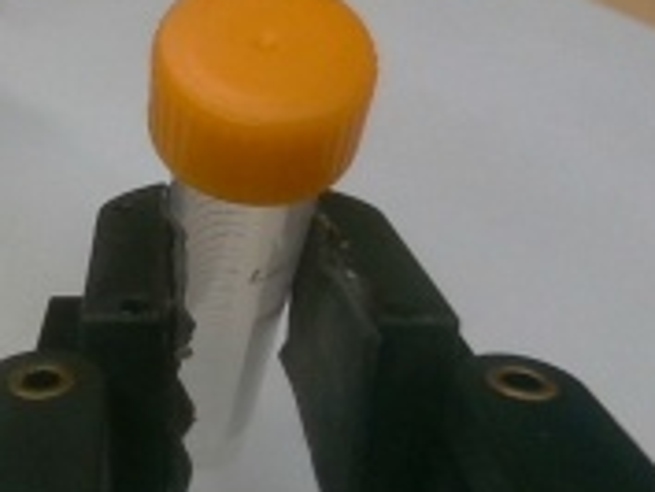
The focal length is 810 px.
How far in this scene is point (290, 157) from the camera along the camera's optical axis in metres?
0.073

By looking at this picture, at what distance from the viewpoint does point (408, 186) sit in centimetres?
30.6

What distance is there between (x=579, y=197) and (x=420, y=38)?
0.099 meters

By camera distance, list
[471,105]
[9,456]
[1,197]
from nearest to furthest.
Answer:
1. [9,456]
2. [1,197]
3. [471,105]

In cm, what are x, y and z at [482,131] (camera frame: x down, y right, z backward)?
(-4.5, 5.8, -33.2)

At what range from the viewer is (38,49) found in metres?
0.316

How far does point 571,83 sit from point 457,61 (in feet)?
0.154

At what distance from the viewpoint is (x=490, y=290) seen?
11.15 inches

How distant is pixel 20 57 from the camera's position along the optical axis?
1.020 ft

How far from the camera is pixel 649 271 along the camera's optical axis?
0.302 m

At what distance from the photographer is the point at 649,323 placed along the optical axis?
11.33 inches

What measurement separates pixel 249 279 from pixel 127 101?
0.234 metres

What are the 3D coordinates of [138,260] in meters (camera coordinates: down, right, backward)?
(0.002, -0.020, -0.084)

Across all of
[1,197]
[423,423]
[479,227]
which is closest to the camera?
[423,423]

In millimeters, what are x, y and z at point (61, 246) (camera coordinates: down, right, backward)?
(0, -89, -259)

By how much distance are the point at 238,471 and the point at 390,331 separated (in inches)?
6.31

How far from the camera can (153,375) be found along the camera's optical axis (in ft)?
0.249

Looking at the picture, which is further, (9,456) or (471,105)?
(471,105)

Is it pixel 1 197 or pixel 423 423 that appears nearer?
pixel 423 423

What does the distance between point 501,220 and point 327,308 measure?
224 millimetres

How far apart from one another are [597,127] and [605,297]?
0.085 metres

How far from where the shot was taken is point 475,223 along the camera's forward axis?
301mm

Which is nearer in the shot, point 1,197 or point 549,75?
point 1,197
